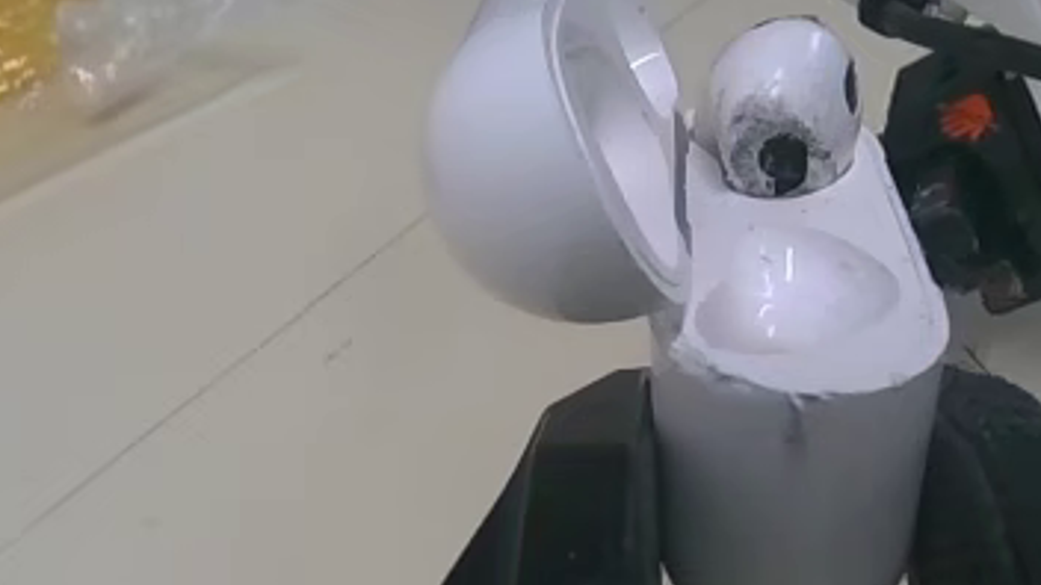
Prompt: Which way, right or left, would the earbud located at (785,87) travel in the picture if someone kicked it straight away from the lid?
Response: right

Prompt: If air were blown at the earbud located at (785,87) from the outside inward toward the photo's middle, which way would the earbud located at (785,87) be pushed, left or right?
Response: left

